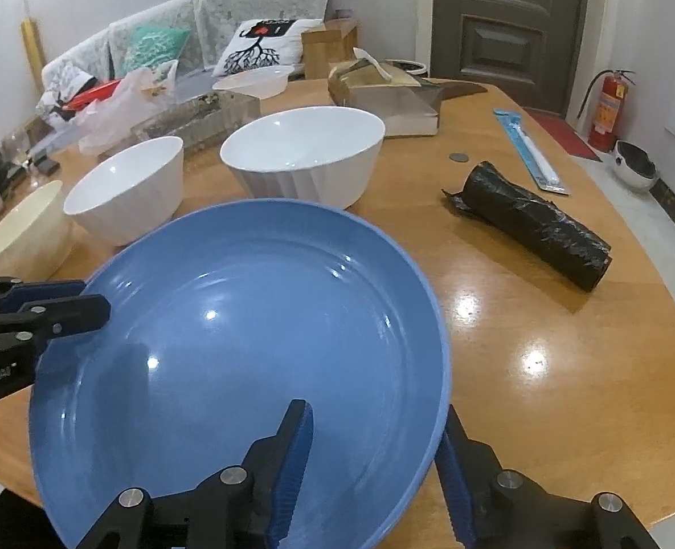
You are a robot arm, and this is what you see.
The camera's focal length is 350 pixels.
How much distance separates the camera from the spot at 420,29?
approx. 138.9 cm
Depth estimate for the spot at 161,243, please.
approx. 19.0 cm
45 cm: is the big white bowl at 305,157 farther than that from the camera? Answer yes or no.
no
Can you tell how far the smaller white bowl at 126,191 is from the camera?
approx. 21.6 cm
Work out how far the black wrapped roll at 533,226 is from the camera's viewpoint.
approx. 20.5 cm
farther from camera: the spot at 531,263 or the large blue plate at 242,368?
the spot at 531,263
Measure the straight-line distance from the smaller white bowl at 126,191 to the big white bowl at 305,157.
approx. 15.1 cm
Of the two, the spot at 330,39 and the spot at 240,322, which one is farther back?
the spot at 330,39
